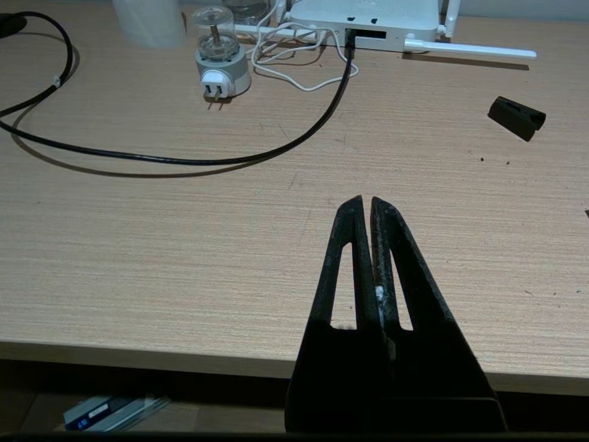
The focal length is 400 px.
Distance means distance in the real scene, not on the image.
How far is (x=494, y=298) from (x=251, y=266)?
197 mm

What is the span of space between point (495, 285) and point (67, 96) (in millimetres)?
521

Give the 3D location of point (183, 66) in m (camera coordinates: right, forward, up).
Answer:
(-0.145, 0.537, 0.203)

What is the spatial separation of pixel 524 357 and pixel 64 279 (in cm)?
36.2

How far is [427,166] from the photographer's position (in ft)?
1.288

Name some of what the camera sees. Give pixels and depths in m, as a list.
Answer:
- router port (371, 34): 0.532 m

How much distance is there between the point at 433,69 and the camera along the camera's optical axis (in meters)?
0.500

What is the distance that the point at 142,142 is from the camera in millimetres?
442

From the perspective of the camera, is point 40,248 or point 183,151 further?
point 183,151

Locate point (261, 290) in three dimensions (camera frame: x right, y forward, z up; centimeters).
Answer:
(-2.6, 31.7, -5.5)

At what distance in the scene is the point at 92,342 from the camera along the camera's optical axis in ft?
0.981

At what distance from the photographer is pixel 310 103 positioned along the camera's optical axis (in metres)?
0.470

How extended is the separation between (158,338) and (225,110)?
275mm

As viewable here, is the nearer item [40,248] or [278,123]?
[40,248]

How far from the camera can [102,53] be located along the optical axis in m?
0.569

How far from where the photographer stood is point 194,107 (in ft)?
1.564

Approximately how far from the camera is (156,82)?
51.5 cm

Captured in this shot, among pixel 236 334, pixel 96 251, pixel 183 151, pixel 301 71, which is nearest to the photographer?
pixel 236 334
